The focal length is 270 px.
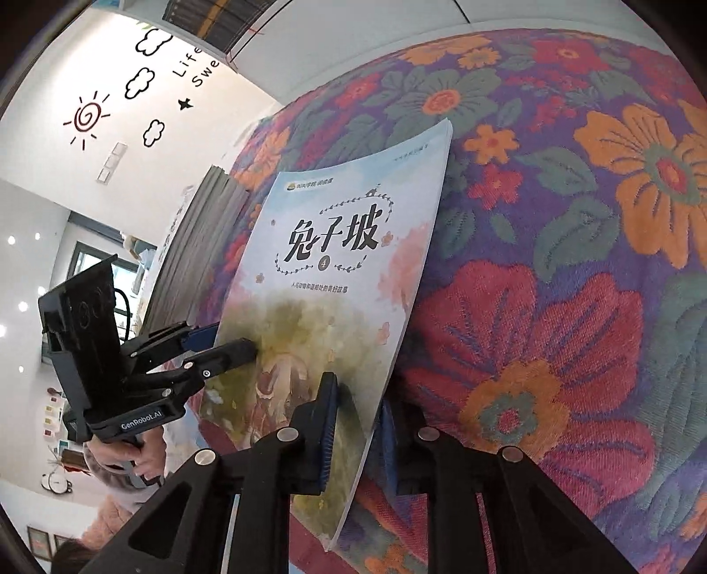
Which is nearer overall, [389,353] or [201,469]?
[201,469]

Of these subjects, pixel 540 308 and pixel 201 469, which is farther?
pixel 540 308

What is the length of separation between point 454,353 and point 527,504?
7.0 centimetres

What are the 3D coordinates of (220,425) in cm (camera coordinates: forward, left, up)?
(19.5, 11.4, -9.4)

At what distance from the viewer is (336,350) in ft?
0.471

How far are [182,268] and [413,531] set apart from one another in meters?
0.333

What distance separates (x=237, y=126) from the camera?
4.322 ft

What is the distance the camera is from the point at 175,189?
1.224 metres

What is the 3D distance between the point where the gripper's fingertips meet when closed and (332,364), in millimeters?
20

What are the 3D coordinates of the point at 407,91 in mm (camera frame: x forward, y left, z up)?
(182, -46, 200)

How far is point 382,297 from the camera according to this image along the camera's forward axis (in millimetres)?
134

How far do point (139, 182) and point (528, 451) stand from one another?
181.2 cm

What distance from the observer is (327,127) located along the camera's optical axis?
24.2 cm

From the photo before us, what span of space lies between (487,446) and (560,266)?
0.256 ft

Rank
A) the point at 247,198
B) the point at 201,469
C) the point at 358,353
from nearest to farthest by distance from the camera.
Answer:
the point at 201,469 → the point at 358,353 → the point at 247,198

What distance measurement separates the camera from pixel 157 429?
0.181 m

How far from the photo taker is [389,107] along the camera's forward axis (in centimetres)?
19.0

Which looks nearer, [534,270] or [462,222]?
[534,270]

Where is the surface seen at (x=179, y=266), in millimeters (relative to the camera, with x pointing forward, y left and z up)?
(271, 209, 55)

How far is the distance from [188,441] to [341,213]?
309 millimetres

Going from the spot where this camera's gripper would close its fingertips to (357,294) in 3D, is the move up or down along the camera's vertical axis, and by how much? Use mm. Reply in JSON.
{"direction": "up", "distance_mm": 46}

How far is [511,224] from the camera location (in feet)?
0.347

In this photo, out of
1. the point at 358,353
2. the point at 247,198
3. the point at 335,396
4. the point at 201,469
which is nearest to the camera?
the point at 201,469

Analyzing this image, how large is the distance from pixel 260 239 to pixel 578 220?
9.03 inches

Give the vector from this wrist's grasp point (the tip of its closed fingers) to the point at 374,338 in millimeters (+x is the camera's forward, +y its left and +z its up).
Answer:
(2, -7, 24)

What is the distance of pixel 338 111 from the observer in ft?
0.794

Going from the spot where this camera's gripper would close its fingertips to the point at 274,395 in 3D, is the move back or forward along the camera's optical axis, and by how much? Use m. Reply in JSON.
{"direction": "forward", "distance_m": 0.031}
